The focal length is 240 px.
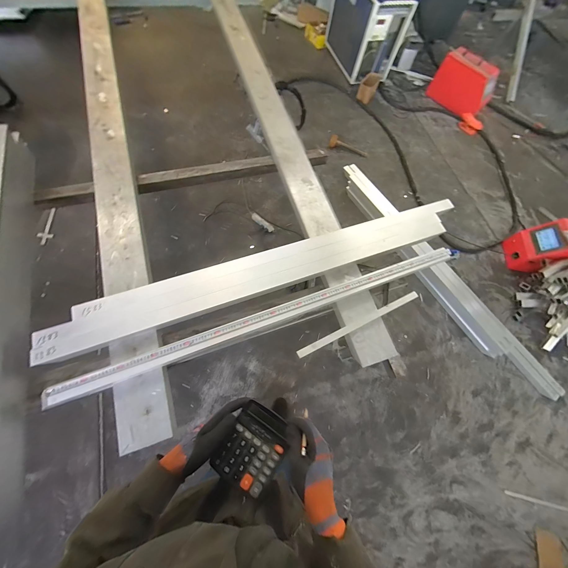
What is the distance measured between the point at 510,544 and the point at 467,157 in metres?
2.591

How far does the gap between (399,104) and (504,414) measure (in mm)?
2564

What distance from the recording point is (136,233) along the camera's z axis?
2.976ft

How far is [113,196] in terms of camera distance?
0.945 metres

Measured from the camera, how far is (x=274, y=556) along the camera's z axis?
275 millimetres

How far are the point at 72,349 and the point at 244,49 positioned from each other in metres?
1.703

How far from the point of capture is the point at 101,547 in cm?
33.5

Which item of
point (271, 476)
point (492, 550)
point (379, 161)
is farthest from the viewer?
point (379, 161)

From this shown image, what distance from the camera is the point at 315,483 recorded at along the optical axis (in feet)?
1.279

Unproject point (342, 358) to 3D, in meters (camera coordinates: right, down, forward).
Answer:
(0.347, 0.443, 1.425)

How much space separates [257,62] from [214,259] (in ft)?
3.761

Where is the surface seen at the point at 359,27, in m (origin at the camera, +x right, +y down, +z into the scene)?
(0.608, -2.056, 1.912)

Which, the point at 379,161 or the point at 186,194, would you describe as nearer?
the point at 186,194

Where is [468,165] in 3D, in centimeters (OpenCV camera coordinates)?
(159.8, -102.8, 206.2)

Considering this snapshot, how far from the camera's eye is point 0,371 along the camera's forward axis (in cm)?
64.8

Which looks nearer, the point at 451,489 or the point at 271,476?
the point at 271,476

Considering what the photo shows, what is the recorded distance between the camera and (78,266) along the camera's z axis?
1.472m

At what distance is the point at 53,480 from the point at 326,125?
295.0 centimetres

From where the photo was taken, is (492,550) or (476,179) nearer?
(492,550)

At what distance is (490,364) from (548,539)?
0.827 metres

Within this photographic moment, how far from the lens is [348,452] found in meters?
1.240

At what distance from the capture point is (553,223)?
5.156 feet

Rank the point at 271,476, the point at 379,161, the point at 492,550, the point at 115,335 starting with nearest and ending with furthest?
1. the point at 271,476
2. the point at 115,335
3. the point at 492,550
4. the point at 379,161
